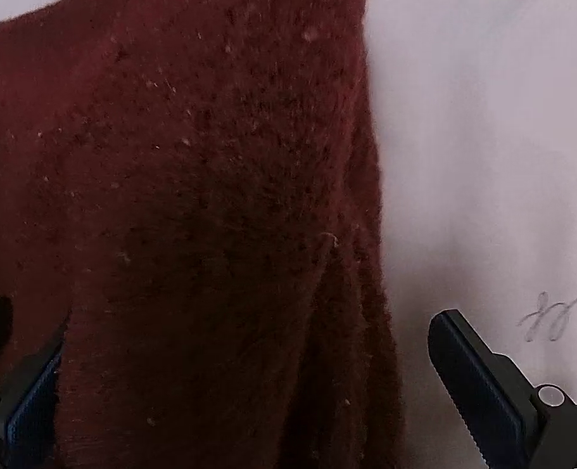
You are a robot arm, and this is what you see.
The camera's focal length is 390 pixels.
Query: closer one? the point at (530,233) / the point at (221,251)
Result: the point at (221,251)
Query: Need depth of the point at (574,142) from the camera. Measure in cm.
Result: approximately 11.1 centimeters
Query: Is the point at (394,109) nearer than 20 centimeters to the camera or not?
Result: yes
Query: The point at (99,23) is less than 20 centimeters from camera, true?
Result: yes
Query: Check whether the distance from the camera to the point at (433,54) is below 6 centimeters.
Result: no
Query: How far from the point at (394,109) is the point at (99,23), in cm?
Result: approximately 12.4 centimeters
